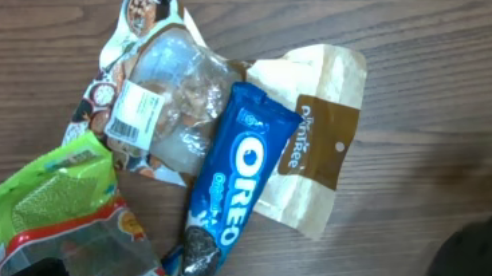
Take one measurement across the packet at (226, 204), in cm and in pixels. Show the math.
True span ≈ 4.7 cm
Edge pixels: (193, 188), (248, 216)
Span in pixels = √((248 - 193)² + (216 - 188)²) = 62 px
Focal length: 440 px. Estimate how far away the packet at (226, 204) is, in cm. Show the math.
Distance from the camera = focal length · true span / span in pixels = 440 · 4.7 / 62 = 33.4 cm
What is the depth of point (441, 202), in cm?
40.9
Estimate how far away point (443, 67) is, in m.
0.416
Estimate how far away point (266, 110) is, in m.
0.320
